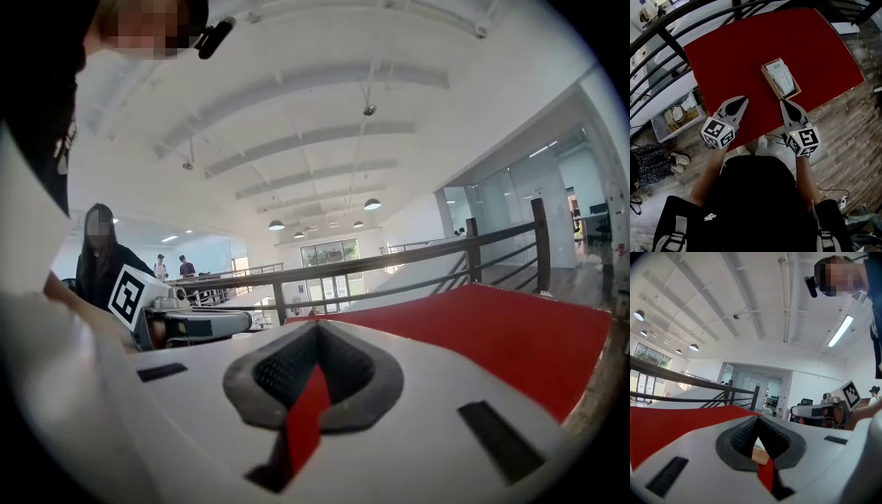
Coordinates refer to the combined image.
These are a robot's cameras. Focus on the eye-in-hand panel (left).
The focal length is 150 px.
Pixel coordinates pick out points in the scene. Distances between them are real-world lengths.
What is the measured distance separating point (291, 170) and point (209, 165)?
8.176ft

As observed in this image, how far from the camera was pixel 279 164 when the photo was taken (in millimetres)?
4080

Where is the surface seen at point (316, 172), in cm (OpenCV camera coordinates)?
(3.0, -254.4, 476.7)

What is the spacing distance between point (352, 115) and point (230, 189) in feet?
14.90

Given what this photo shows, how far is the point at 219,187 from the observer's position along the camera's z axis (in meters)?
4.21

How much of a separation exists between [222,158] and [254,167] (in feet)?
3.20

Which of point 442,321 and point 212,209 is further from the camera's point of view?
point 212,209

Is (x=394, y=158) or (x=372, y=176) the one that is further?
(x=372, y=176)

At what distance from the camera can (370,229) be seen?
23.175 feet

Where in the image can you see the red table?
[493,325]

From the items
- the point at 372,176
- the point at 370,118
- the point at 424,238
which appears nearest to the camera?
the point at 370,118

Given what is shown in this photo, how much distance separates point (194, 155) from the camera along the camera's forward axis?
267.6cm

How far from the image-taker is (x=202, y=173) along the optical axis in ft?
11.32

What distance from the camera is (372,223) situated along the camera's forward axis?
7080 millimetres

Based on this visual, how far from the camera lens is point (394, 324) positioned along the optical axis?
0.57 meters

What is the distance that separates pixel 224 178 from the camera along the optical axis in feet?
13.06

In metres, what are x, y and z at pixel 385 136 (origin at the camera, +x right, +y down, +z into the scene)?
(1.850, -2.919, 3.146)

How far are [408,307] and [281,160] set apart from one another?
4.55 metres
